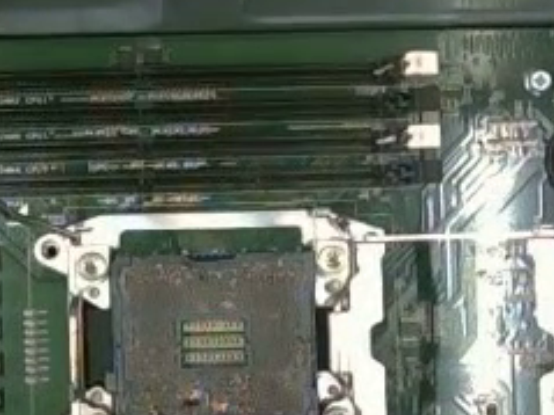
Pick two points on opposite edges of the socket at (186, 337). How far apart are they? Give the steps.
True span ≈ 5.9 cm
Opposite edges: (114, 339), (316, 335)
Span in pixels = √((316 − 114)² + (339 − 335)²) = 202 px
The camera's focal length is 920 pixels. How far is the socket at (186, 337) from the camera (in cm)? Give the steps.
Depth = focal length × true span / span in pixels = 920 × 5.9 / 202 = 26.9 cm
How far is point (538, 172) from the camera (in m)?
0.274
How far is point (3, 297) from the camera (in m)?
0.270
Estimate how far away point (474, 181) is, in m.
0.273
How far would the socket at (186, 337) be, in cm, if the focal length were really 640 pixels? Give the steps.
Depth = focal length × true span / span in pixels = 640 × 5.9 / 202 = 18.7 cm
